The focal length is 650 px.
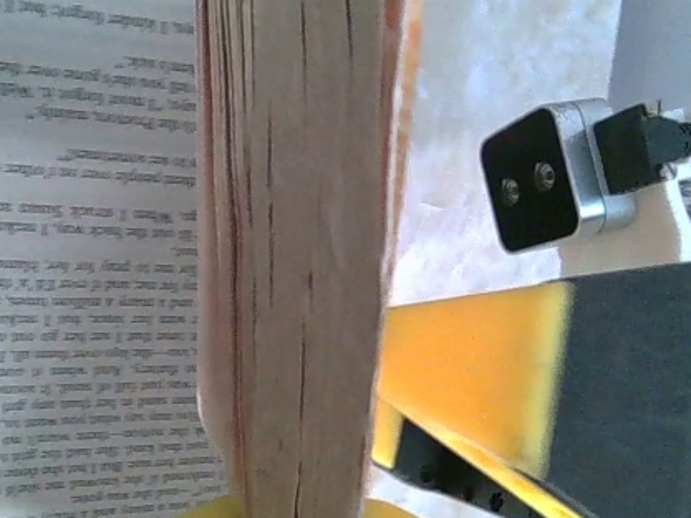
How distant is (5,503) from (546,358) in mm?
173

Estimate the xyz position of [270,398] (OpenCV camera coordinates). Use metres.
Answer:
(-0.008, 0.016, 0.073)

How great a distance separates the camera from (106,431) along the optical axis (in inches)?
8.63

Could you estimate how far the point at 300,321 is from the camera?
0.070 m

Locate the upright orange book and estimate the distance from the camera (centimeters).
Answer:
(299,229), 6.9 centimeters

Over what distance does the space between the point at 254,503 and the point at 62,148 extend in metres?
0.147

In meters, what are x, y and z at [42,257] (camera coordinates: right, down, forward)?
(-0.091, -0.001, 0.189)

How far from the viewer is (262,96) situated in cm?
7.1

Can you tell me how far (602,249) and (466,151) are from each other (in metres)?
0.162

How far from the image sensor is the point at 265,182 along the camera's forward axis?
7.2 cm

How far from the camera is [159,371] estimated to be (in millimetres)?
231

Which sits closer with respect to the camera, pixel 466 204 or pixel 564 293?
pixel 564 293

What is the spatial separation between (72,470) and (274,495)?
0.168 metres

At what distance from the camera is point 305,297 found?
2.74 inches

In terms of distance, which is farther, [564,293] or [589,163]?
[589,163]

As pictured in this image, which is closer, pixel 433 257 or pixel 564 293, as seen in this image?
pixel 564 293

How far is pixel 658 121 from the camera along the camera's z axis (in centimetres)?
18.8

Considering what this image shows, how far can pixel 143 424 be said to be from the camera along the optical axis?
0.230m
